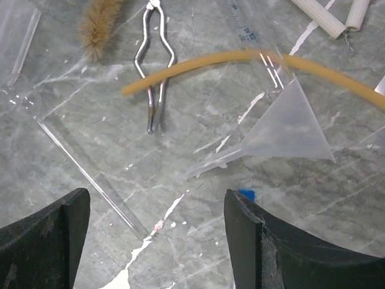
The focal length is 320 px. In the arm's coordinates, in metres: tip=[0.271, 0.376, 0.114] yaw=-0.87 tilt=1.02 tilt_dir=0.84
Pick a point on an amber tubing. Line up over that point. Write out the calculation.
Amber tubing: pixel (322, 67)
Spot straight below the gripper: (190, 199)
Gap right in the picture: about 0.100 m
Gap up in the picture: about 0.096 m
Picture right, in the arm's axes = (cos(yaw), sin(yaw)) = (cos(-0.87), sin(-0.87)) = (0.645, -0.764)
Picture up, in the arm's axes = (-sin(yaw), cos(yaw)) = (0.764, 0.645)
Move = gap right * picture right + gap up * picture up = 0.100 * (0.645, -0.764) + 0.096 * (0.764, 0.645) = (0.138, -0.014) m
New position = tip + move = (0.271, 0.376) + (0.138, -0.014) = (0.409, 0.362) m
Distance to move = sqrt(0.138^2 + (-0.014)^2) = 0.139 m
Lined up already (within 0.02 m)? 0.139 >= 0.02, so no
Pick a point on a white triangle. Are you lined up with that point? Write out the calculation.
White triangle: pixel (322, 8)
Spot straight below the gripper: (190, 199)
Gap right in the picture: about 0.102 m
Gap up in the picture: about 0.139 m
Picture right, in the arm's axes = (cos(yaw), sin(yaw)) = (cos(-0.87), sin(-0.87)) = (0.645, -0.764)
Picture up, in the arm's axes = (-sin(yaw), cos(yaw)) = (0.764, 0.645)
Move = gap right * picture right + gap up * picture up = 0.102 * (0.645, -0.764) + 0.139 * (0.764, 0.645) = (0.172, 0.012) m
New position = tip + move = (0.271, 0.376) + (0.172, 0.012) = (0.443, 0.388) m
Distance to move = sqrt(0.172^2 + 0.012^2) = 0.172 m
Lined up (within 0.02 m)? 0.172 >= 0.02, so no
